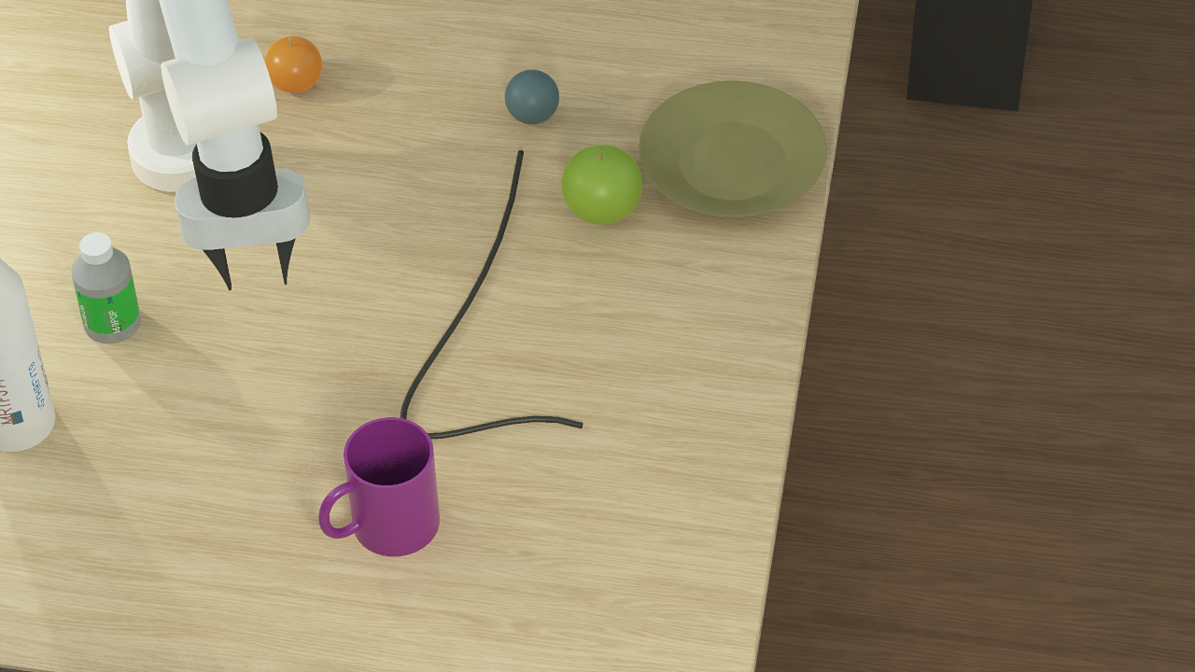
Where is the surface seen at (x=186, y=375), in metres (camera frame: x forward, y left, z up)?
(2.857, 0.398, -0.038)

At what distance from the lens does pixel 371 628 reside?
2664 millimetres

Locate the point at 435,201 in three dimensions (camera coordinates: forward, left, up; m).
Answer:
(3.001, 0.165, 0.137)

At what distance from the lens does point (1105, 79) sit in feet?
13.07

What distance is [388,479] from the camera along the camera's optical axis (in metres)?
2.75

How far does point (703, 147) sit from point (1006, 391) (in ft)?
2.51

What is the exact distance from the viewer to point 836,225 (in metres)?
3.82

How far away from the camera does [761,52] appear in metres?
3.13

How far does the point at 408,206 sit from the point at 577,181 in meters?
0.19

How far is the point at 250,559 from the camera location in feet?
8.91

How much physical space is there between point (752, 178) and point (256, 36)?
0.57 m

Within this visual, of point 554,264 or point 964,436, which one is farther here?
point 964,436

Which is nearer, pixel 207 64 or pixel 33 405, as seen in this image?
pixel 207 64

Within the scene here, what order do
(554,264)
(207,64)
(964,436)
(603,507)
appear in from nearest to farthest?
(207,64), (603,507), (554,264), (964,436)

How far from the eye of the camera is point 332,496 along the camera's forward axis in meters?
2.65

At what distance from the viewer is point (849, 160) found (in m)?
3.89

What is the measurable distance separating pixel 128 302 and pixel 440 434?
0.34 metres
